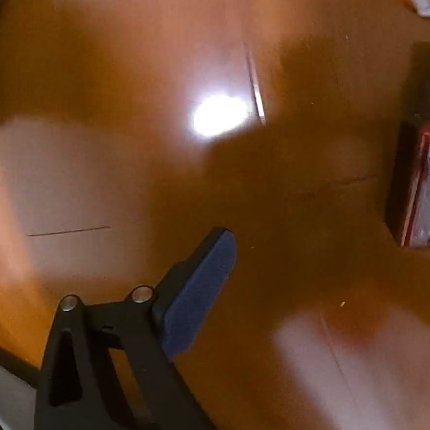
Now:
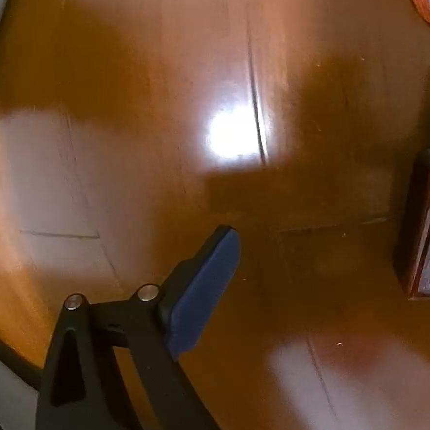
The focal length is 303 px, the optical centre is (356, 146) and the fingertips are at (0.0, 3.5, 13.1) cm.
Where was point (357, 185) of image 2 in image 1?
[349, 149]
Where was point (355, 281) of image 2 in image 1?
[353, 241]
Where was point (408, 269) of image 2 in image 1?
[400, 227]
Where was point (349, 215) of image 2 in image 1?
[343, 177]
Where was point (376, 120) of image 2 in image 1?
[363, 90]
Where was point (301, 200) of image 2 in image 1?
[298, 168]
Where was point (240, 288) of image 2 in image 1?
[246, 257]
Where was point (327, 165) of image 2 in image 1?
[321, 135]
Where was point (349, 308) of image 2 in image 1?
[349, 269]
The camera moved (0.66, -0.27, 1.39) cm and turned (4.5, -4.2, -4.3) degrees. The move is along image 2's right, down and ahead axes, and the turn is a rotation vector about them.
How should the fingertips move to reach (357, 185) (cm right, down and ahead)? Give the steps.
In image 1: (349, 149)
Lens distortion: small
With the camera's turn undone = (349, 149) rotated by (-4.5, 4.2, 4.3) degrees = (370, 173)
Shift in x = 370 - 357 = 13 px
Pixels from centre = 370 - 356 = 14 px
Depth = (focal length * move right - pixels from centre * move ahead) / shift = (303 * 0.66 - 14 * 1.39) / 13 = (199.98 - 19.46) / 13 = 180.52 / 13 = 13.9 cm
Right of the camera = (x - centre x) * depth / focal length = (357 - 356) * 13.9 / 303 = 0.0 cm
Down from the camera = (y - centre y) * depth / focal length = (185 - 146) * 13.9 / 303 = 1.8 cm
Offset = (right, down, depth) - fingertips = (0.0, 1.8, 13.9) - (0.0, 3.5, 13.1) = (0.0, -1.7, 0.8) cm
Between the fingers? maybe
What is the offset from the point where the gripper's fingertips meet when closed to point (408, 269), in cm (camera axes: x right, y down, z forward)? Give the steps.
In image 1: (400, 227)
Lens distortion: too large to triangulate
Depth ~ 13.7 cm
Right of the camera ~ 2.5 cm
Down from the camera ~ 6.0 cm
Offset = (right, down, depth) - fingertips = (2.5, 6.0, 13.7) - (0.0, 3.5, 13.1) = (2.5, 2.5, 0.6) cm
Between the fingers? no
